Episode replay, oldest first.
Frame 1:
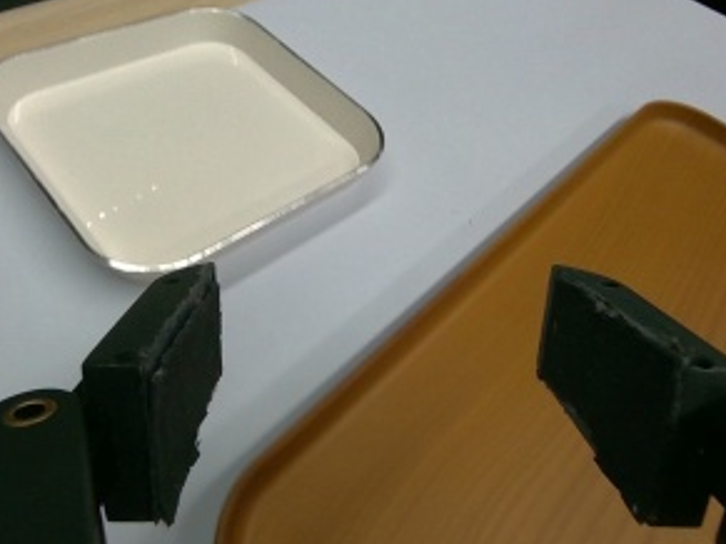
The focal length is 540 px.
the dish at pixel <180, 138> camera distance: 27.0 cm.
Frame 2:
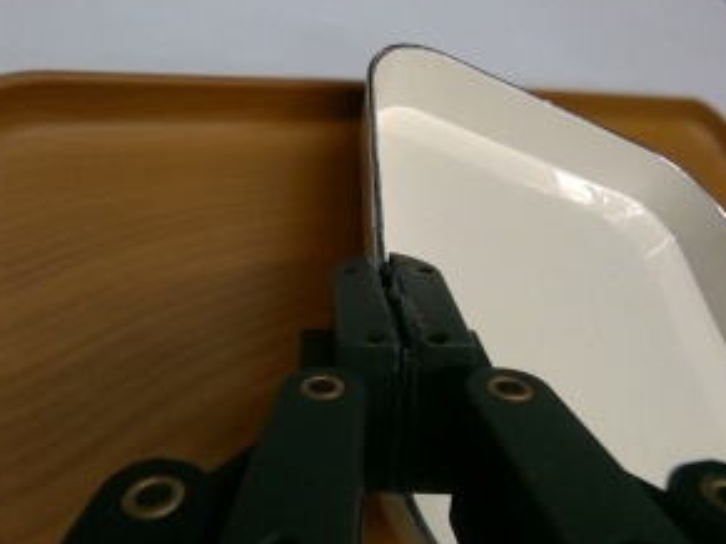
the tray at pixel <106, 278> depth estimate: 11.9 cm.
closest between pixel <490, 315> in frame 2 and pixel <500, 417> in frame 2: Pixel <500, 417> in frame 2.
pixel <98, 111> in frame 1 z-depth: 26.8 cm.
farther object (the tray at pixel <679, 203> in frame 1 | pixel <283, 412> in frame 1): The tray at pixel <679, 203> in frame 1.
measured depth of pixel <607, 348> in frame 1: 8.2 cm.
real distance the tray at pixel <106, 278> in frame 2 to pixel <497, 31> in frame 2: 22.5 cm.
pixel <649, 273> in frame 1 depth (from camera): 27.1 cm.
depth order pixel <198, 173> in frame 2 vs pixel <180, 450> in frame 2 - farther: Pixel <198, 173> in frame 2.
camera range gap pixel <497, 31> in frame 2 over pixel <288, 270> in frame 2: 12.1 cm.
